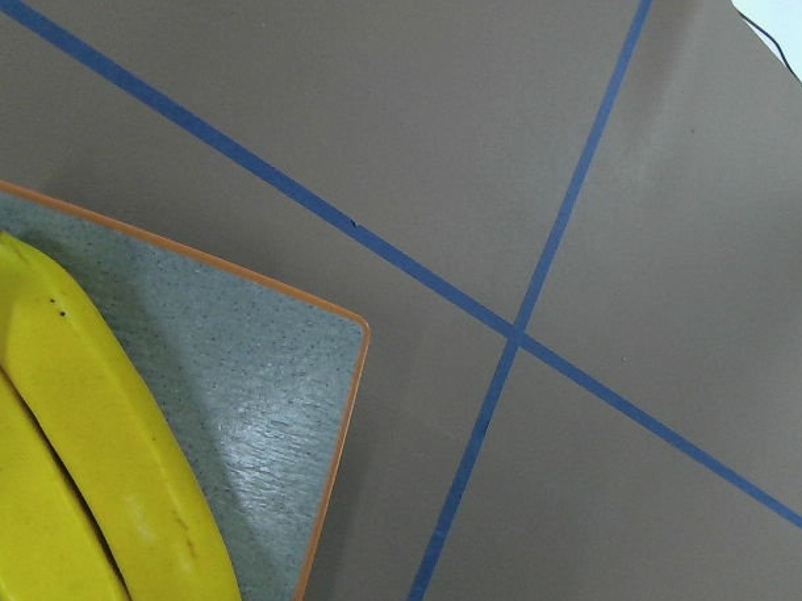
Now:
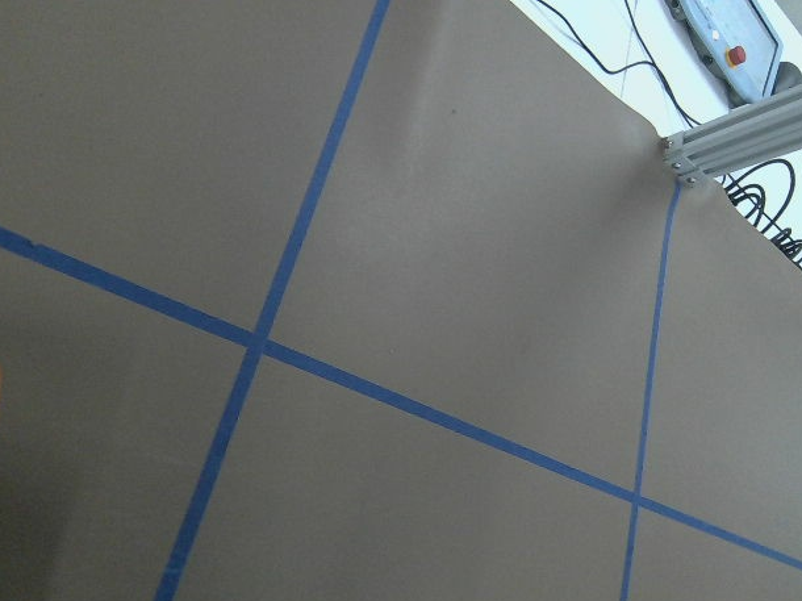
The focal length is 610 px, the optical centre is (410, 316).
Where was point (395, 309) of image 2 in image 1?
[630, 317]
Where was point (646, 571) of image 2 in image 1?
out of view
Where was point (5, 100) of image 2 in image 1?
[344, 96]
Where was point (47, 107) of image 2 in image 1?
[374, 104]
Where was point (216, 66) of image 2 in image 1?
[501, 75]
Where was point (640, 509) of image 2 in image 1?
out of view
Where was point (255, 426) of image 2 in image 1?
[510, 412]
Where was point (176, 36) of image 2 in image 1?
[472, 46]
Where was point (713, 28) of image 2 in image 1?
out of view
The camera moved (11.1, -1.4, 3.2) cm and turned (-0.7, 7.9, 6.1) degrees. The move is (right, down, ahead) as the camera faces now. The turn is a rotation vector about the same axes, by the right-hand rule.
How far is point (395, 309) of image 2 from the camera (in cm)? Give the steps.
Match in image 1: (630, 317)
Lens distortion: small
Corrected for the turn = (630, 317) rotated by (0.7, -7.9, -6.1) degrees = (538, 292)
Disparity in x = 538 - 395 = 143 px
Pixels from centre = 538 - 410 = 128 px
Depth = (focal length * move right - pixels from centre * move ahead) / disparity = (610 * 11.1 - 128 * 3.2) / 143 = (6771 - 409.6) / 143 = 6361.4 / 143 = 44.5 cm
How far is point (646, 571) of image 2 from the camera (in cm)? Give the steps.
Match in image 1: out of view, so can't triangulate
Estimated depth ≈ 57.2 cm
